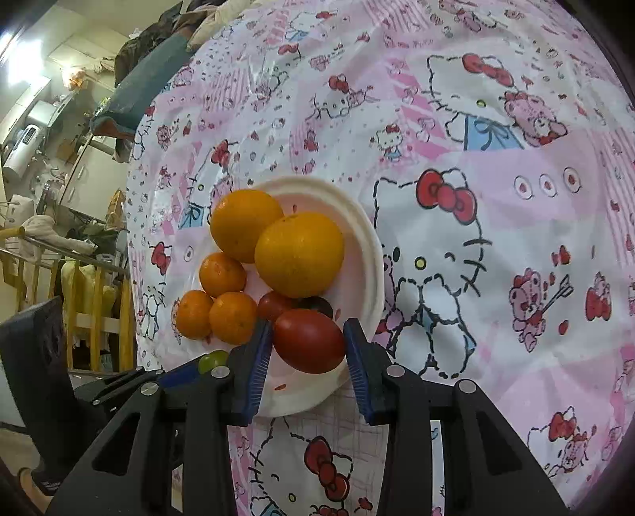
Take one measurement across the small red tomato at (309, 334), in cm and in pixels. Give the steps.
Actual size ≈ 3.2 cm
Endpoints: (309, 309), (309, 373)
Size in the image = 373 - 309 = 64 px
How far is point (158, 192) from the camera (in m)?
0.332
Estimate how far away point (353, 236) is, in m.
0.164
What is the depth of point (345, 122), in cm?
19.8
